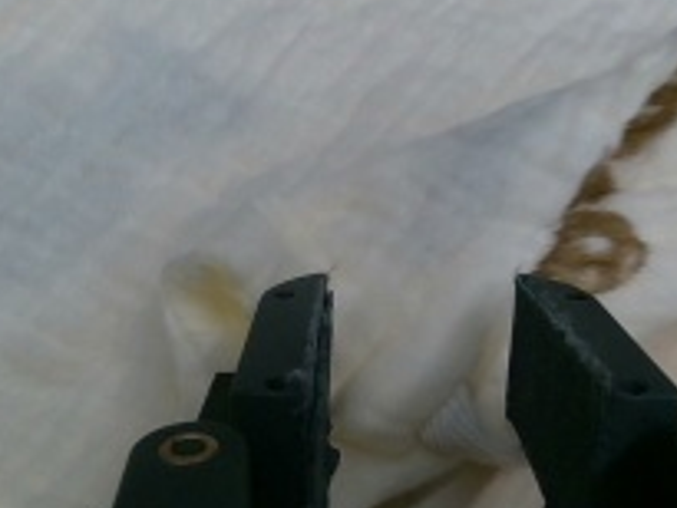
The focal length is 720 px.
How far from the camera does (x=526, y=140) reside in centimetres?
12.3

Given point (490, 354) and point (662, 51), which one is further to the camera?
point (662, 51)

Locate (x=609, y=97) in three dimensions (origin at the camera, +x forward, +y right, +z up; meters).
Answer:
(0.125, 0.047, 0.027)

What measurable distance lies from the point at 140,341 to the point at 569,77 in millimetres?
104

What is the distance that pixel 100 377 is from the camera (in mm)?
125

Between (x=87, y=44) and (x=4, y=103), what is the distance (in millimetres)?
22

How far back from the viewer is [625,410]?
7.1 centimetres

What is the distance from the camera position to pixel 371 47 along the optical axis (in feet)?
0.525

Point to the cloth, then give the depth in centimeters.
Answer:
[160, 94], 15.5 centimeters

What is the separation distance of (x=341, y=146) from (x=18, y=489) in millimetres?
86

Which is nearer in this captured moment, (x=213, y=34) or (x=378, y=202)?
(x=378, y=202)

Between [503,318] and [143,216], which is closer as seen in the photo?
[503,318]

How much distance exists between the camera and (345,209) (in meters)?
0.124

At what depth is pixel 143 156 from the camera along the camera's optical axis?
14.7 centimetres

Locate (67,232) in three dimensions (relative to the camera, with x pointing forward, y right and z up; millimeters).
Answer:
(139, -52, 4)

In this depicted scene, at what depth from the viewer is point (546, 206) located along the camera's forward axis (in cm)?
11.5

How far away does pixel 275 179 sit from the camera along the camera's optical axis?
0.472ft

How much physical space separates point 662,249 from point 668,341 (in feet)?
0.050
